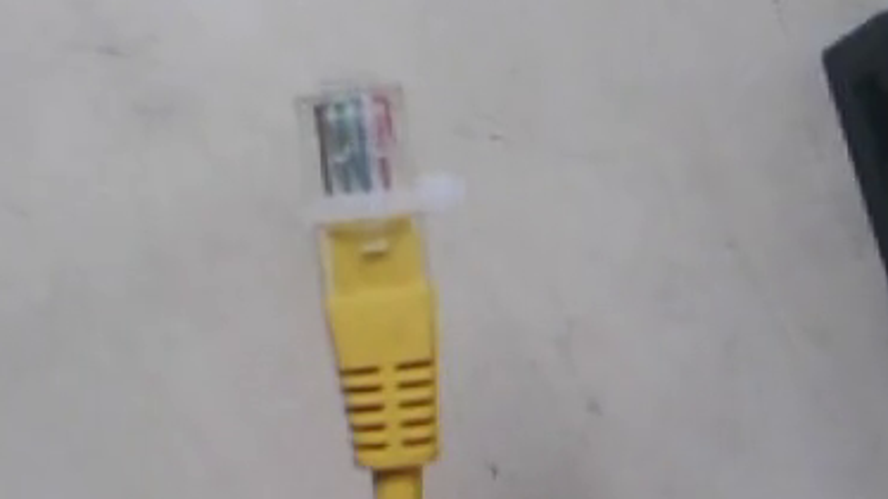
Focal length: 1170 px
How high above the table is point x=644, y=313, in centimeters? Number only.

0.0

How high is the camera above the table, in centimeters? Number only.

18.5

